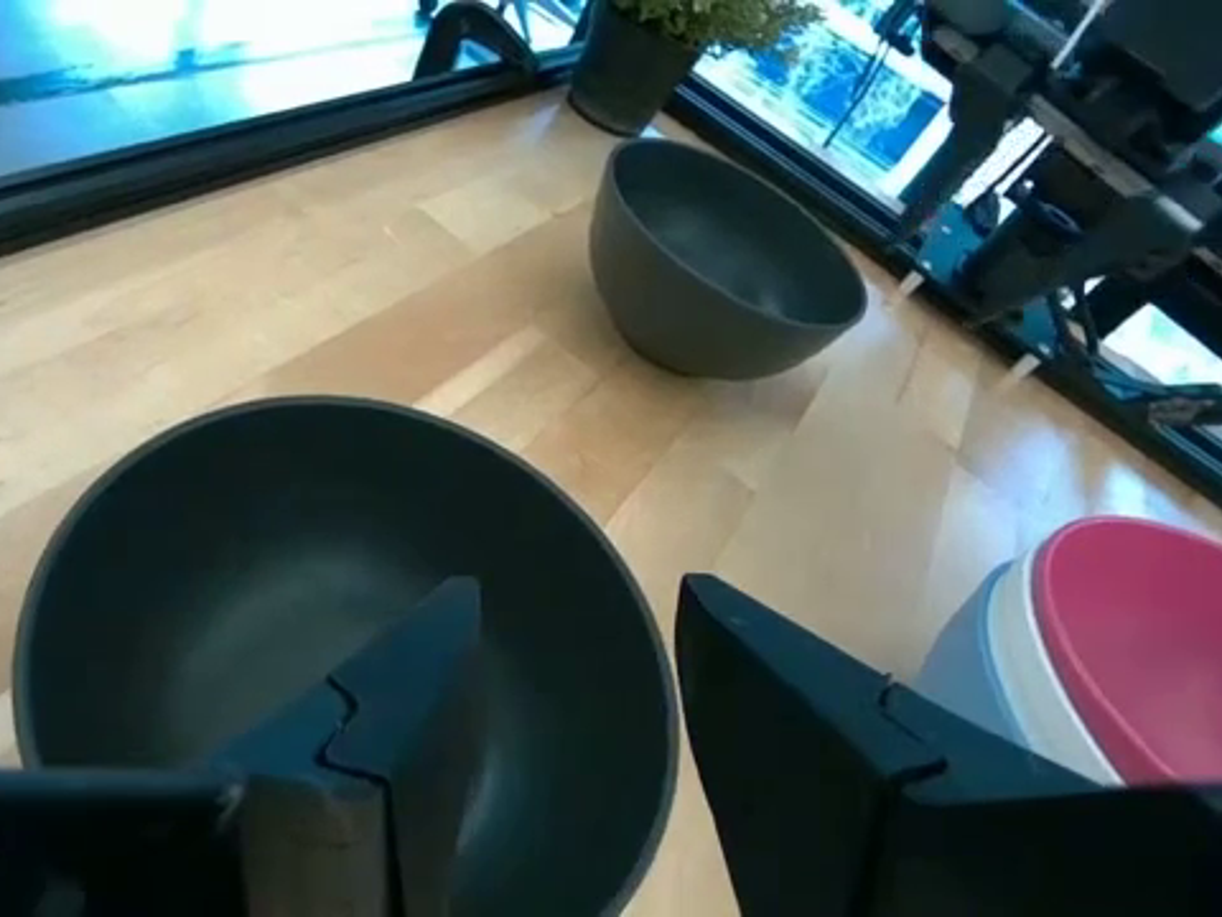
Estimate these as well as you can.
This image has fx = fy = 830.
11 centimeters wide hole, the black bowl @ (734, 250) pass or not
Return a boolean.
false
